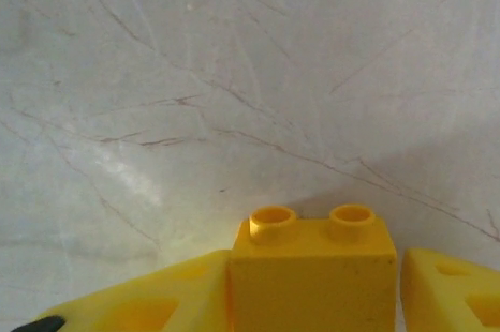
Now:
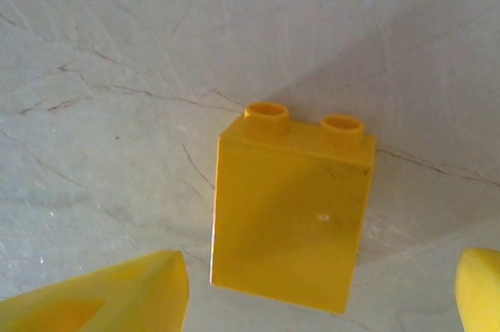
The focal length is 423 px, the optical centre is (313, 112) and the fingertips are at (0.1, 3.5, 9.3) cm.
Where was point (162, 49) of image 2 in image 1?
[313, 105]
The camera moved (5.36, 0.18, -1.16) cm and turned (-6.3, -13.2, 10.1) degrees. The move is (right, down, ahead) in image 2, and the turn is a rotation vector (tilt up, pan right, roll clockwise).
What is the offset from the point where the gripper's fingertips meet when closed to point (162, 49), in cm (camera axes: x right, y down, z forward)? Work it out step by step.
Match in image 1: (313, 105)
Lens distortion: small
With the camera's turn undone = (313, 105) rotated by (6.3, 13.2, -10.1) degrees = (407, 49)
Disparity in x = 407 - 162 = 245 px
Pixels from centre = 407 - 313 = 94 px
Depth = (focal length * move right - pixels from centre * move ahead) / disparity = (423 * 5.36 - 94 * (-1.16)) / 245 = (2267.28 - (-109.04)) / 245 = 2376.32 / 245 = 9.7 cm
Right of the camera = (x - centre x) * depth / focal length = (162 - 313) * 9.7 / 423 = -3.5 cm
Down from the camera = (y - centre y) * depth / focal length = (49 - 112) * 9.7 / 423 = -1.4 cm
From the fingertips = (right, down, depth) - fingertips = (-3.5, -1.4, 9.7) - (0.1, 3.5, 9.3) = (-3.6, -4.9, 0.4) cm
Between the fingers? no
